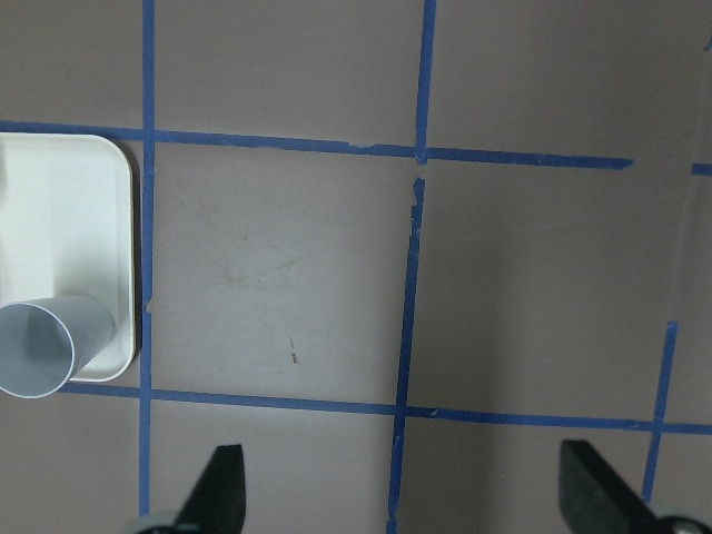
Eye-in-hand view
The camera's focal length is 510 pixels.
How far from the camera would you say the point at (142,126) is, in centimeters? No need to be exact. 45 centimeters
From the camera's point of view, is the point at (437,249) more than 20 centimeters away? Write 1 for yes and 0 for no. 1
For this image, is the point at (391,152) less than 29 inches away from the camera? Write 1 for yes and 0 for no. 1
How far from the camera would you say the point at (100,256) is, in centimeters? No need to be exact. 47 centimeters
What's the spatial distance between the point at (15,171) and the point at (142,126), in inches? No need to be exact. 5 inches
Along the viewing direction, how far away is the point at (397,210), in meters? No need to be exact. 0.46 meters
